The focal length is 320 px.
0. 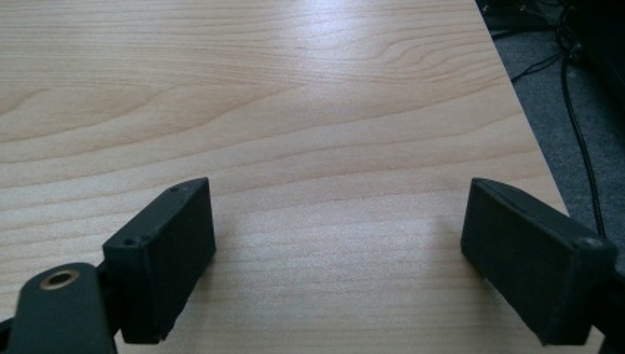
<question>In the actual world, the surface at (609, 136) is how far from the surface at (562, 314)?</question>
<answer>124.8 cm.</answer>
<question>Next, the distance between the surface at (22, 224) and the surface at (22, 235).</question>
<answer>0.4 cm.</answer>
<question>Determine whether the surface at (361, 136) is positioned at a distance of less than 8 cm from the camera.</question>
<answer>No.</answer>
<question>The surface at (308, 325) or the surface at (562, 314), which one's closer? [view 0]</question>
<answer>The surface at (562, 314).</answer>
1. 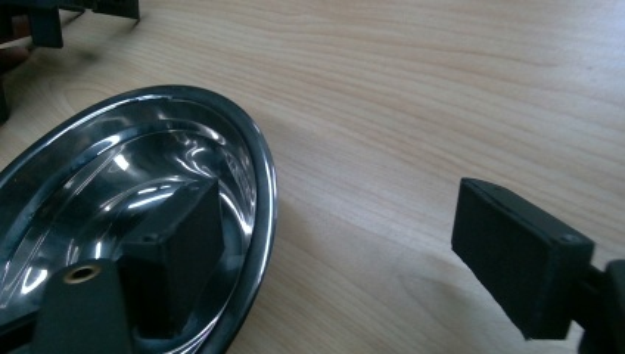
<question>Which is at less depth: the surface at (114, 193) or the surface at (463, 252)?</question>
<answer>The surface at (463, 252).</answer>
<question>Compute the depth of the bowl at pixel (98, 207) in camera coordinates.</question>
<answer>16.1 cm.</answer>
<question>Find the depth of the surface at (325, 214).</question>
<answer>14.5 cm.</answer>
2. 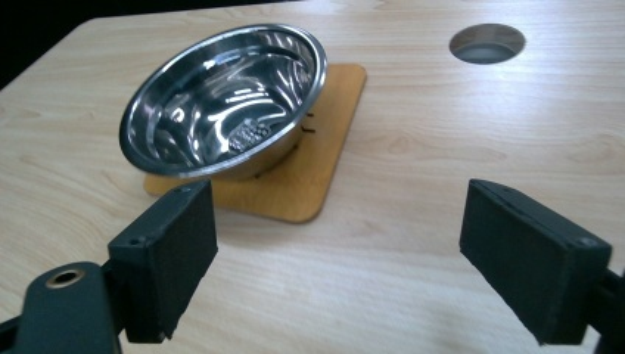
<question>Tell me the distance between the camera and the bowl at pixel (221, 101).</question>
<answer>24.7 cm.</answer>
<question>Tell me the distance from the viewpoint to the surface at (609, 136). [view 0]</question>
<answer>96.1 cm.</answer>
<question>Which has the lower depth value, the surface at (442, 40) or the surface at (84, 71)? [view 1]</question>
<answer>The surface at (442, 40).</answer>
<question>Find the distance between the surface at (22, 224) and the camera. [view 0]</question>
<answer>10.5 cm.</answer>
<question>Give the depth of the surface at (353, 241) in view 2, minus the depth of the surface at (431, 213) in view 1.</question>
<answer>3.9 cm.</answer>
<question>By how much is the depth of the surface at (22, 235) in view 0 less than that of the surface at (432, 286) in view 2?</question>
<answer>4.6 cm.</answer>
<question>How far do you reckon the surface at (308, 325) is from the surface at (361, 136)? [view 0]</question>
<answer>6.9 cm.</answer>
